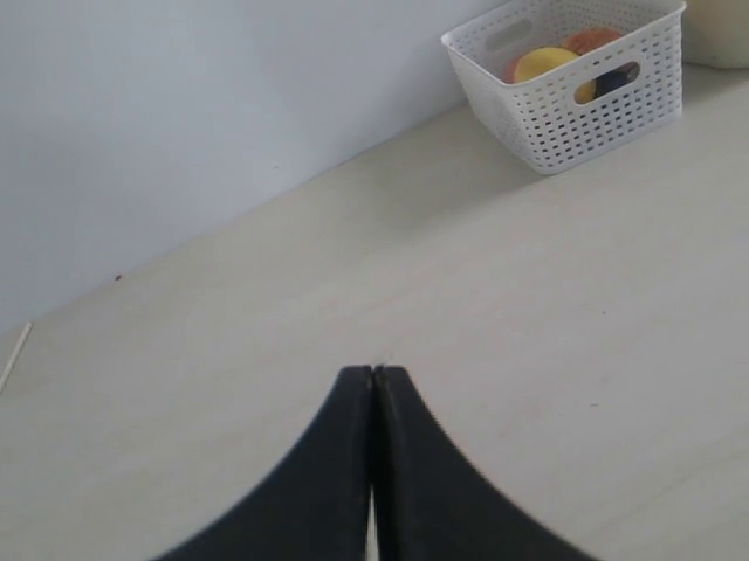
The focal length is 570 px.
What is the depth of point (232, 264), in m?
0.598
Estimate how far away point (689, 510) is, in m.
0.244
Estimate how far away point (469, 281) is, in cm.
41.9
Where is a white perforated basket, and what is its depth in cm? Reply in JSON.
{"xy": [534, 116], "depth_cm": 45.0}
